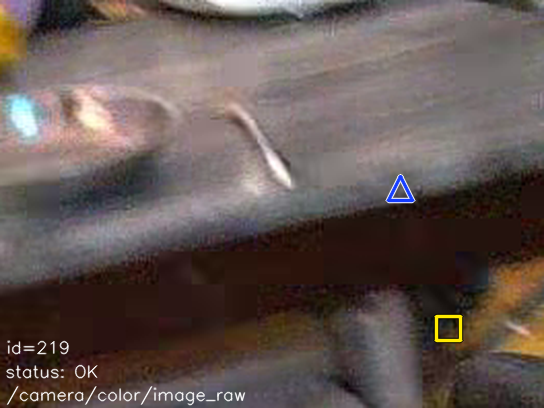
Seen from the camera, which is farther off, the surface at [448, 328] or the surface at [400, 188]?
That would be the surface at [448, 328].
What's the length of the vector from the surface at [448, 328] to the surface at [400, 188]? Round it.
My estimate is 63 centimetres.
